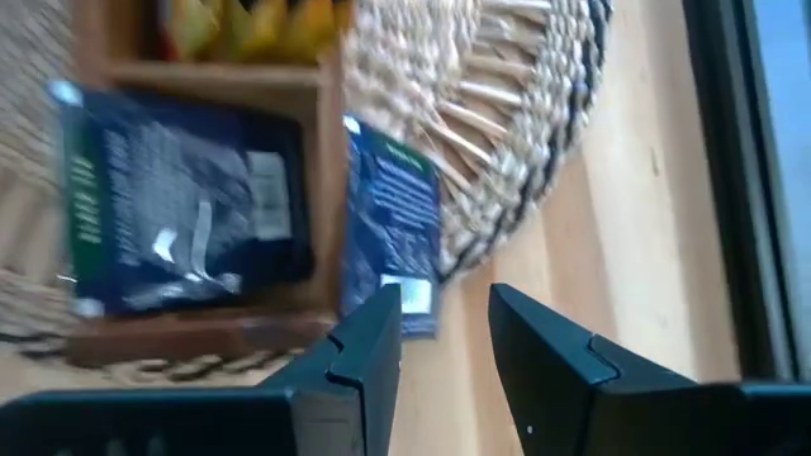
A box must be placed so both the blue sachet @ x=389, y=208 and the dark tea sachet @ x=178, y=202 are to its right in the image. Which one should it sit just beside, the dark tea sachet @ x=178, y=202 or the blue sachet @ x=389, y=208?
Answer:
the dark tea sachet
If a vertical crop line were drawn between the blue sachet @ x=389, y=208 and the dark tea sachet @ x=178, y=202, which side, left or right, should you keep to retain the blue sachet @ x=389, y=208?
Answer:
right
